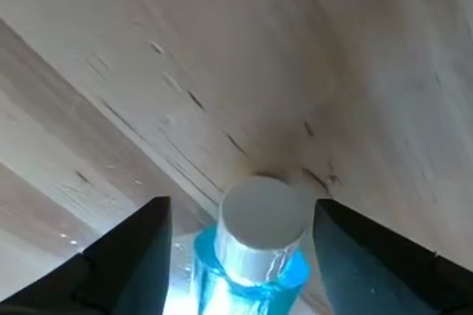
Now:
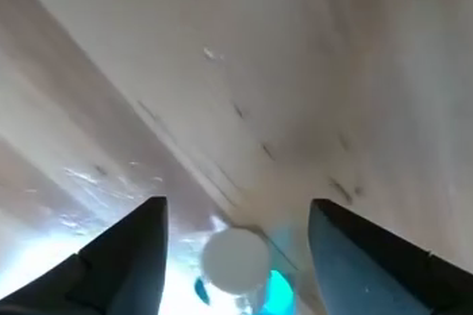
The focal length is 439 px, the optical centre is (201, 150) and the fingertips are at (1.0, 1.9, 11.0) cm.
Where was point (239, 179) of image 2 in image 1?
[214, 174]
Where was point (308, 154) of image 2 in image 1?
[277, 144]
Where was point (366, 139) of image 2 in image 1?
[331, 126]
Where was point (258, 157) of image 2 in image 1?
[228, 150]
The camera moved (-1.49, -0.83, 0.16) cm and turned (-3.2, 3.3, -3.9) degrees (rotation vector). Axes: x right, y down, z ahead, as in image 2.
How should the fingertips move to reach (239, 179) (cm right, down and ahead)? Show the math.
In image 1: (214, 174)
Lens distortion: small
Without the rotation = (214, 174) rotated by (3.2, -3.3, 3.9) degrees = (188, 149)
Parallax in x = 188 - 239 = -51 px
Pixels from centre = 188 - 201 = -13 px
Depth = (focal length · move right - pixels from centre · move ahead) / parallax = (439 · (-1.49) - (-13) · 0.16) / (-51) = (-654.11 - (-2.08)) / (-51) = -652.03 / (-51) = 12.8 cm
Right of the camera = (x - centre x) · depth / focal length = (239 - 201) · 12.8 / 439 = 1.1 cm
Down from the camera = (y - centre y) · depth / focal length = (179 - 150) · 12.8 / 439 = 0.8 cm
Offset = (right, down, depth) - fingertips = (1.1, 0.8, 12.8) - (1.0, 1.9, 11.0) = (0.1, -1.1, 1.8) cm
Would closing now pinch that exact spot? no
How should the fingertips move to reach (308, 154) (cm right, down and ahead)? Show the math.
In image 1: (277, 144)
Lens distortion: small
Without the rotation = (277, 144) rotated by (3.2, -3.3, 3.9) degrees = (252, 124)
Parallax in x = 252 - 308 = -56 px
Pixels from centre = 252 - 201 = 51 px
Depth = (focal length · move right - pixels from centre · move ahead) / parallax = (439 · (-1.49) - 51 · 0.16) / (-56) = (-654.11 - 8.16) / (-56) = -662.27 / (-56) = 11.8 cm
Right of the camera = (x - centre x) · depth / focal length = (308 - 201) · 11.8 / 439 = 2.9 cm
Down from the camera = (y - centre y) · depth / focal length = (154 - 150) · 11.8 / 439 = 0.1 cm
Offset = (right, down, depth) - fingertips = (2.9, 0.1, 11.8) - (1.0, 1.9, 11.0) = (1.9, -1.8, 0.8) cm
Would closing now pinch that exact spot? maybe
